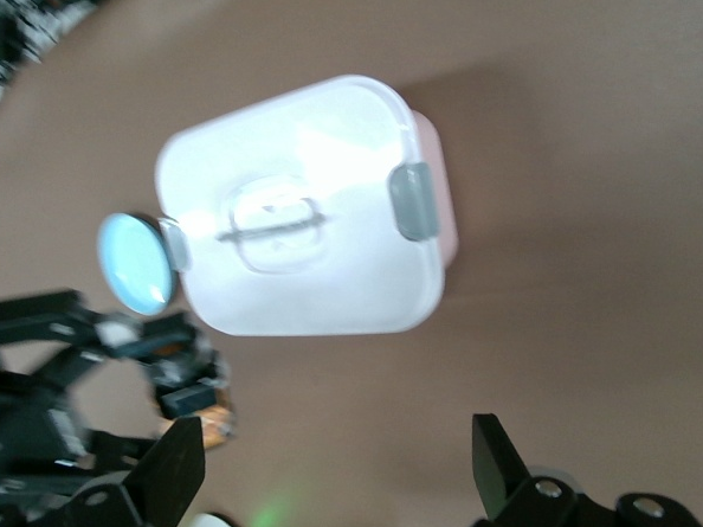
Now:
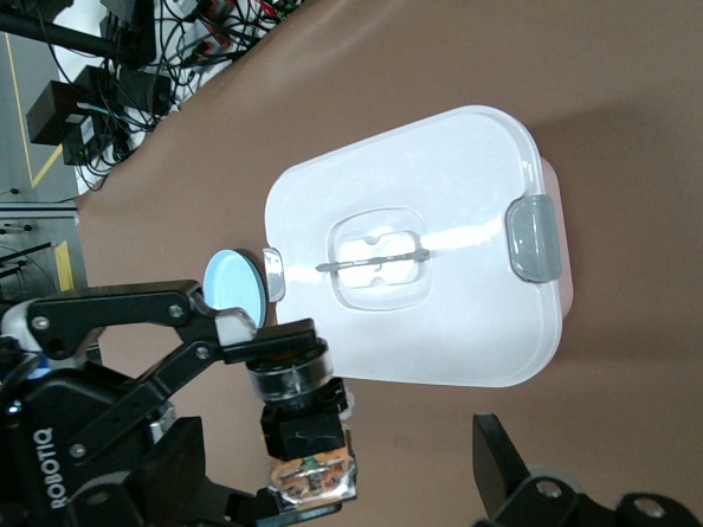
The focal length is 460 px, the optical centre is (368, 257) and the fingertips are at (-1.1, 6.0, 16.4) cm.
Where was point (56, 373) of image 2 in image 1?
out of view
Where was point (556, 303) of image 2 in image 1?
[438, 256]
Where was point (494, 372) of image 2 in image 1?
[388, 320]
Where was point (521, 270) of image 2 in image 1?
[405, 231]
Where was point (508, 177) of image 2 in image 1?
[388, 145]
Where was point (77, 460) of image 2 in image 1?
out of view
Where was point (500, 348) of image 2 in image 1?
[392, 300]
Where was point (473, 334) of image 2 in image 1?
[369, 289]
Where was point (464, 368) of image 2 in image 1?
[363, 320]
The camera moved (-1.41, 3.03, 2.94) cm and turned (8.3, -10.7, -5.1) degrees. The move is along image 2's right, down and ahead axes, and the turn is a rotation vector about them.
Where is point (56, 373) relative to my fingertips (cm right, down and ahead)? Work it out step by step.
Same point in image 1: out of view, so can't triangulate
Depth ~ 23.1 cm
Right of the camera ~ -15.9 cm
Down from the camera ~ 5.9 cm
From the fingertips = (right, down, depth) - fingertips = (-15.9, 5.9, 23.1) - (-1.1, 6.0, 16.4) = (-14.8, -0.1, 6.7) cm
Would the fingertips close on that exact spot? no
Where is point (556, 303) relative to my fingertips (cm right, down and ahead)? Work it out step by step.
Same point in image 1: (438, 256)
Lens distortion: small
With the camera's turn undone = (438, 256) rotated by (-8.3, 10.7, 5.1) degrees = (528, 335)
Shift in y = 335 - 303 = 32 px
Pixels from centre = 335 - 257 = 78 px
Depth = (focal length * move down - pixels from centre * move ahead) / shift = (460 * 3.03 - 78 * 2.94) / 32 = (1393.8 - 229.32) / 32 = 1164.48 / 32 = 36.4 cm
Right of the camera = (x - centre x) * depth / focal length = (556 - 368) * 36.4 / 460 = 14.9 cm
Down from the camera = (y - centre y) * depth / focal length = (303 - 257) * 36.4 / 460 = 3.6 cm
From the fingertips = (right, down, depth) - fingertips = (14.9, 3.6, 36.4) - (-1.1, 6.0, 16.4) = (16.0, -2.4, 20.0) cm
Would the fingertips close on that exact spot? no
